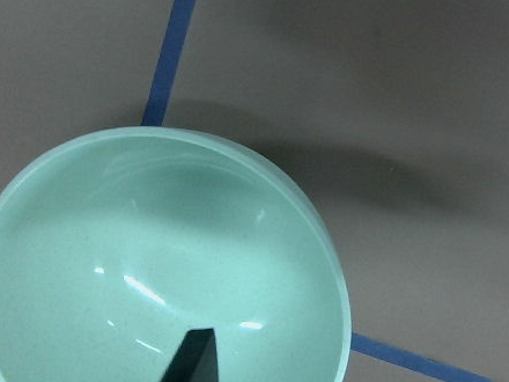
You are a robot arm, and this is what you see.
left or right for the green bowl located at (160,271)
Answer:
left
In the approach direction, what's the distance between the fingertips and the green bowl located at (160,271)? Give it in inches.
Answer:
3.9 in
